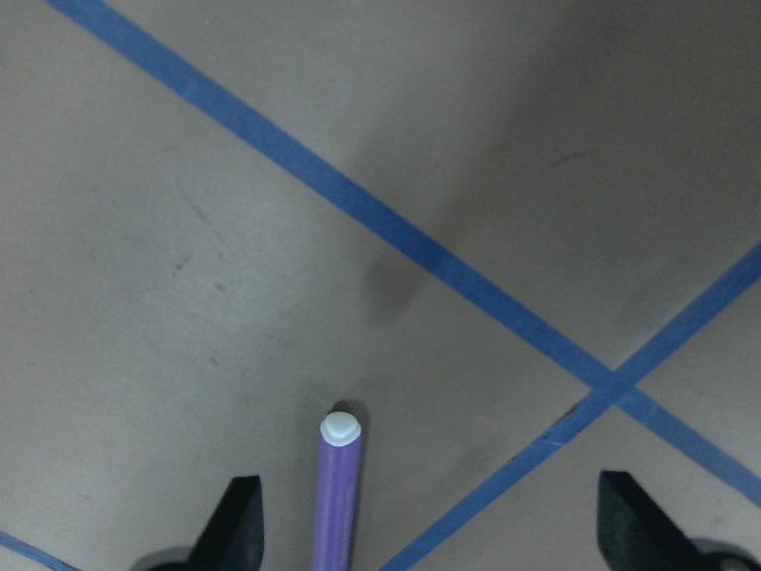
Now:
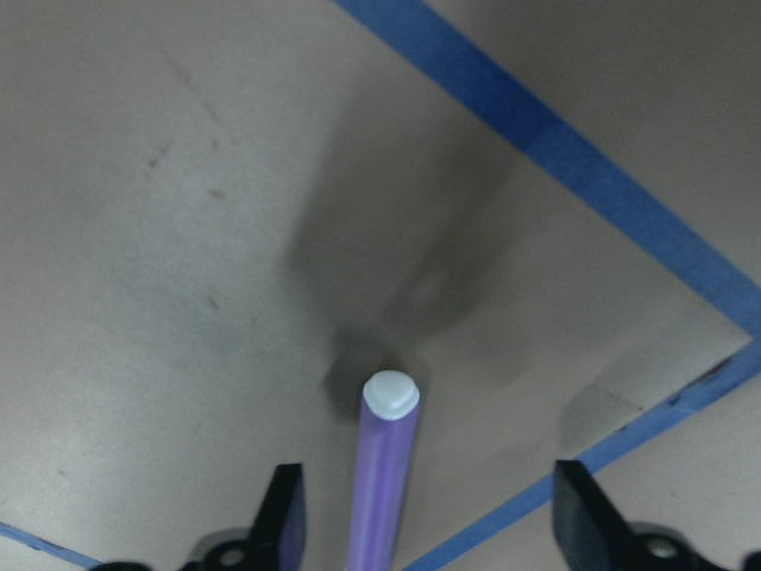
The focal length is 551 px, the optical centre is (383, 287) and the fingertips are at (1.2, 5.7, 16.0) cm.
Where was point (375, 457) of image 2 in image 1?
[329, 478]
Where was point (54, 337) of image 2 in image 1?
[97, 386]
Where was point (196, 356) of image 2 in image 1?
[199, 400]
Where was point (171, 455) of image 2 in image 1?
[174, 481]
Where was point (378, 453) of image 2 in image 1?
[332, 475]
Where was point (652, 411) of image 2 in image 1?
[532, 444]
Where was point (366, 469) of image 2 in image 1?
[324, 488]
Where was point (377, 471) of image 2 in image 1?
[331, 490]
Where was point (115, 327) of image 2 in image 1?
[142, 379]
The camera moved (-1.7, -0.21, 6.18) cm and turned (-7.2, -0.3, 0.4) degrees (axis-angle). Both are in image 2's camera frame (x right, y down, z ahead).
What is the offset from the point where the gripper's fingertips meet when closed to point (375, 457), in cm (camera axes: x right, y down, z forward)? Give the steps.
Same point in image 1: (329, 478)
Lens distortion: small
Corrected for the turn = (329, 478) rotated by (7.2, 0.3, -0.4) degrees = (335, 404)
Parallax in y = 404 - 457 = -53 px
Pixels from centre = 404 - 287 = 117 px
Depth = (focal length * move down - pixels from centre * move ahead) / parallax = (551 * (-0.21) - 117 * 6.18) / (-53) = (-115.71 - 723.06) / (-53) = -838.77 / (-53) = 15.8 cm
Right of the camera = (x - centre x) * depth / focal length = (375 - 383) * 15.8 / 551 = -0.2 cm
Down from the camera = (y - centre y) * depth / focal length = (457 - 287) * 15.8 / 551 = 4.9 cm
From the fingertips = (right, down, depth) - fingertips = (-0.2, 4.9, 15.8) - (1.2, 5.7, 16.0) = (-1.4, -0.8, -0.2) cm
Between the fingers? yes
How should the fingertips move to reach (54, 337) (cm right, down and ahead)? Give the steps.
Same point in image 1: (97, 386)
Lens distortion: small
Corrected for the turn = (97, 386) rotated by (7.2, 0.3, -0.4) degrees = (105, 318)
Parallax in x = 105 - 54 = 51 px
Pixels from centre = 105 - 383 = -278 px
Depth = (focal length * move right - pixels from centre * move ahead) / parallax = (551 * (-1.7) - (-278) * 6.18) / 51 = (-936.7 - (-1718.04)) / 51 = 781.34 / 51 = 15.3 cm
Right of the camera = (x - centre x) * depth / focal length = (54 - 383) * 15.3 / 551 = -9.1 cm
Down from the camera = (y - centre y) * depth / focal length = (337 - 287) * 15.3 / 551 = 1.4 cm
From the fingertips = (right, down, depth) - fingertips = (-9.1, 1.4, 15.3) - (1.2, 5.7, 16.0) = (-10.3, -4.3, -0.7) cm
Between the fingers? no
